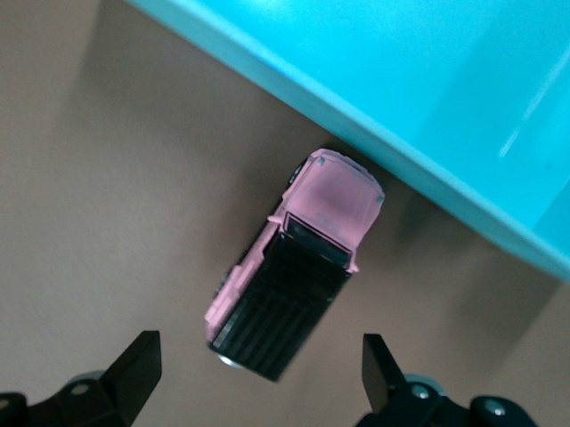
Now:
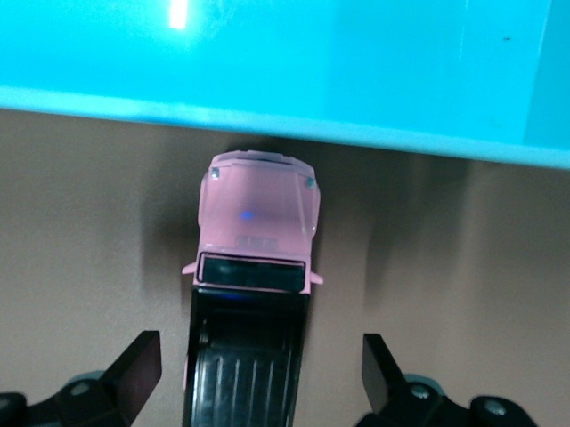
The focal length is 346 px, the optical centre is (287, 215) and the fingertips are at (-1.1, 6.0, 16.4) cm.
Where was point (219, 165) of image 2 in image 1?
[325, 157]
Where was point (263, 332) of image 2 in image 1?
[313, 285]
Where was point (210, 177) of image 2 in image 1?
[316, 162]
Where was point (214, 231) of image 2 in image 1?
[302, 201]
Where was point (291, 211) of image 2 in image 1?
[359, 213]
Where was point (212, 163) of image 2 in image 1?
[318, 152]
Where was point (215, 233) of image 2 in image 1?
[302, 203]
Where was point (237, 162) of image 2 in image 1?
[338, 161]
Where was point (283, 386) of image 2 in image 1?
[303, 328]
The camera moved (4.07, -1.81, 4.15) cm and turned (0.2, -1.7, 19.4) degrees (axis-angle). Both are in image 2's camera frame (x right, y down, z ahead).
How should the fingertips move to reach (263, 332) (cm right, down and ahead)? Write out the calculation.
Same point in image 1: (313, 285)
Lens distortion: small
With the camera's turn undone = (313, 285) rotated by (-0.2, 1.7, -19.4) degrees = (345, 272)
Disparity in x = 345 - 263 = 82 px
Pixels from centre = 345 - 287 = 58 px
Depth = (focal length × move right - pixels from centre × move ahead) / disparity = (346 × 4.07 - 58 × 4.15) / 82 = (1408.22 - 240.7) / 82 = 1167.52 / 82 = 14.2 cm
Right of the camera = (x - centre x) × depth / focal length = (263 - 287) × 14.2 / 346 = -1.0 cm
Down from the camera = (y - centre y) × depth / focal length = (332 - 215) × 14.2 / 346 = 4.8 cm
Offset = (right, down, depth) - fingertips = (-1.0, 4.8, 14.2) - (-1.1, 6.0, 16.4) = (0.1, -1.2, -2.2) cm
Would closing now pinch that exact spot? maybe
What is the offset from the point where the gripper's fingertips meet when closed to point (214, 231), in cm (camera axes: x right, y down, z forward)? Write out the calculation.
Same point in image 1: (302, 201)
Lens distortion: small
With the camera's turn undone = (302, 201) rotated by (-0.2, 1.7, -19.4) degrees = (307, 196)
Disparity in x = 307 - 214 = 93 px
Pixels from centre = 307 - 287 = 20 px
Depth = (focal length × move right - pixels from centre × move ahead) / disparity = (346 × 4.07 - 20 × 4.15) / 93 = (1408.22 - 83) / 93 = 1325.22 / 93 = 14.2 cm
Right of the camera = (x - centre x) × depth / focal length = (214 - 287) × 14.2 / 346 = -3.0 cm
Down from the camera = (y - centre y) × depth / focal length = (231 - 215) × 14.2 / 346 = 0.7 cm
Offset = (right, down, depth) - fingertips = (-3.0, 0.7, 14.2) - (-1.1, 6.0, 16.4) = (-1.9, -5.3, -2.2) cm
Would closing now pinch that exact spot? no
